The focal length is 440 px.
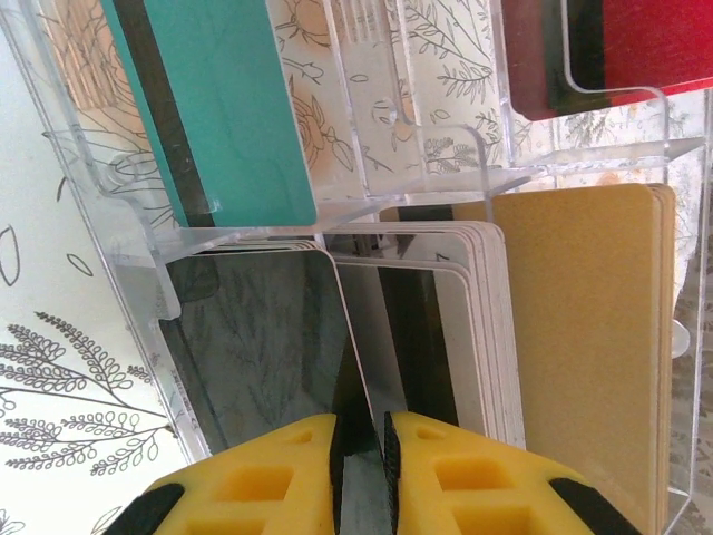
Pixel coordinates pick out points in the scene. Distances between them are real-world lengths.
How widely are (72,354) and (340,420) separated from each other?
7.2 cm

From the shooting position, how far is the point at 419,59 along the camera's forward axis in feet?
0.551

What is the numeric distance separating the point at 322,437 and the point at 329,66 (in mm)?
116

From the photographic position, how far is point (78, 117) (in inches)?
3.98

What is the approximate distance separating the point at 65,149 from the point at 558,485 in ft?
0.392

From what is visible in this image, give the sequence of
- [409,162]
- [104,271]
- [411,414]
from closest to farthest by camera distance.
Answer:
[411,414] → [104,271] → [409,162]

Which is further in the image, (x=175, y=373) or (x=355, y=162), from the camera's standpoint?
(x=355, y=162)

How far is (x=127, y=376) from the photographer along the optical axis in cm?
11.5

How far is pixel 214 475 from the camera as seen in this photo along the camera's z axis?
2.57 inches

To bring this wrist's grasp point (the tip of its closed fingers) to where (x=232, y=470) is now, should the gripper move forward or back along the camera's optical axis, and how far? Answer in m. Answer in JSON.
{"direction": "back", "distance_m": 0.026}

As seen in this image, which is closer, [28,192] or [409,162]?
[28,192]

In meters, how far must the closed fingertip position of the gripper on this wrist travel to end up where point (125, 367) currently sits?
0.067

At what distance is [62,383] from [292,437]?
6.7 cm

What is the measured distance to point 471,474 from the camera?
0.233 ft

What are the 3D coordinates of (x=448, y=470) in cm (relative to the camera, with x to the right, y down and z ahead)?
(1.4, 3.3, 7.1)

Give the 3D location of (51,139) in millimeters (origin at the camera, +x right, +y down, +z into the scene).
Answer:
(-70, -29, 98)

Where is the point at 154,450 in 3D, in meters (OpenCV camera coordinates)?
(-0.058, 0.052, 0.122)

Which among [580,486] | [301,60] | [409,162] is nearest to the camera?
[580,486]

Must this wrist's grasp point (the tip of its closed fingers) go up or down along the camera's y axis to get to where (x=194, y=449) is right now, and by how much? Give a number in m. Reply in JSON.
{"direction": "down", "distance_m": 0.019}

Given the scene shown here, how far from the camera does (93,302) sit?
0.353 feet

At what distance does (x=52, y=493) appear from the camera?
10.7 cm

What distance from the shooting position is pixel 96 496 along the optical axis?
0.113 metres

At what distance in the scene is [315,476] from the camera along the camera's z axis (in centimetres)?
6.5

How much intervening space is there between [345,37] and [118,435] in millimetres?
139

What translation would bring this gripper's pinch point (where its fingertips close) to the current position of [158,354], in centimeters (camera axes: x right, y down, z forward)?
(-5.7, -1.1, 2.6)

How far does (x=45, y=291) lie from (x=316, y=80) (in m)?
0.097
